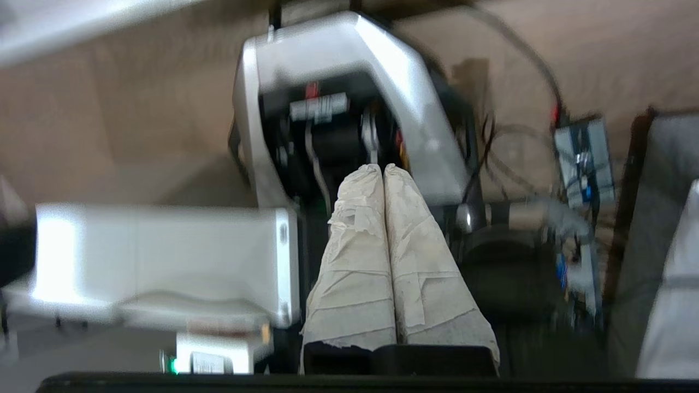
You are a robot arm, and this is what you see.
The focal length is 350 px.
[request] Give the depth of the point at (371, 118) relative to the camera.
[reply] about 72.2 centimetres
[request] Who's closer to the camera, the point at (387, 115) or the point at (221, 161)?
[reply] the point at (387, 115)
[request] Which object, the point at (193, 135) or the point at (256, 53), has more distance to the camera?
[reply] the point at (193, 135)
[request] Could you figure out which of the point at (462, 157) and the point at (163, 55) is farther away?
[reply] the point at (163, 55)
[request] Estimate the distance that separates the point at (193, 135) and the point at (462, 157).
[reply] about 90.0 centimetres
